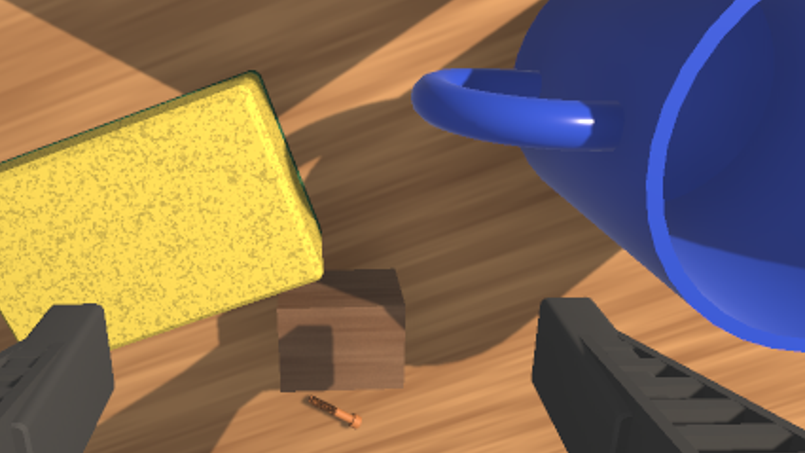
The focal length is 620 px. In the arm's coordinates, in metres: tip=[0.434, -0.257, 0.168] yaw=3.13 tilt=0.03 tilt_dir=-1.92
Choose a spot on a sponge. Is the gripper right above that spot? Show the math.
Sponge: at (144, 217)
Where the gripper would land: (320, 205)
Offset right in the picture ≈ -0.046 m
Offset up in the picture ≈ 0.008 m
Picture right, in the arm's axes = (cos(yaw), sin(yaw)) = (cos(3.13), sin(3.13)) = (-1.000, 0.012)
Picture up, in the arm's axes = (-sin(yaw), cos(yaw)) = (-0.012, -1.000)
Move = offset right · picture right + offset up · picture up = -0.046 · (-1.000, 0.012) + 0.008 · (-0.012, -1.000) = (0.046, -0.009) m
Target = tip + move = (0.434, -0.257) + (0.046, -0.009) = (0.480, -0.266) m
Length of the move = √(0.046² + (-0.009)²) = 0.047 m
Lined up (within 0.02 m)? 0.047 ≥ 0.02, so no
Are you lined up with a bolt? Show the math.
Bolt: at (336, 412)
Where the gripper would land: (320, 205)
Offset right in the picture ≈ 0.005 m
Offset up in the picture ≈ -0.075 m
Picture right, in the arm's axes = (cos(yaw), sin(yaw)) = (cos(3.13), sin(3.13)) = (-1.000, 0.012)
Picture up, in the arm's axes = (-sin(yaw), cos(yaw)) = (-0.012, -1.000)
Move = offset right · picture right + offset up · picture up = 0.005 · (-1.000, 0.012) + (-0.075) · (-0.012, -1.000) = (-0.004, 0.075) m
Target = tip + move = (0.434, -0.257) + (-0.004, 0.075) = (0.430, -0.182) m
Length of the move = √((-0.004)² + 0.075²) = 0.075 m
Lined up (within 0.02 m)? 0.075 ≥ 0.02, so no
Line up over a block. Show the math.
Block: at (343, 332)
Where the gripper would land: (320, 205)
Offset right in the picture ≈ 0.006 m
Offset up in the picture ≈ -0.031 m
Picture right, in the arm's axes = (cos(yaw), sin(yaw)) = (cos(3.13), sin(3.13)) = (-1.000, 0.012)
Picture up, in the arm's axes = (-sin(yaw), cos(yaw)) = (-0.012, -1.000)
Move = offset right · picture right + offset up · picture up = 0.006 · (-1.000, 0.012) + (-0.031) · (-0.012, -1.000) = (-0.006, 0.031) m
Target = tip + move = (0.434, -0.257) + (-0.006, 0.031) = (0.428, -0.226) m
Length of the move = √((-0.006)² + 0.031²) = 0.032 m
Lined up before the move (within 0.02 m)? 0.032 ≥ 0.02, so no
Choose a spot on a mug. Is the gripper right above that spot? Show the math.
Mug: at (720, 131)
Where the gripper would land: (320, 205)
Offset right in the picture ≈ 0.122 m
Offset up in the picture ≈ 0.023 m
Picture right, in the arm's axes = (cos(yaw), sin(yaw)) = (cos(3.13), sin(3.13)) = (-1.000, 0.012)
Picture up, in the arm's axes = (-sin(yaw), cos(yaw)) = (-0.012, -1.000)
Move = offset right · picture right + offset up · picture up = 0.122 · (-1.000, 0.012) + 0.023 · (-0.012, -1.000) = (-0.122, -0.022) m
Target = tip + move = (0.434, -0.257) + (-0.122, -0.022) = (0.312, -0.279) m
Length of the move = √((-0.122)² + (-0.022)²) = 0.124 m
Lined up (within 0.02 m)? 0.124 ≥ 0.02, so no
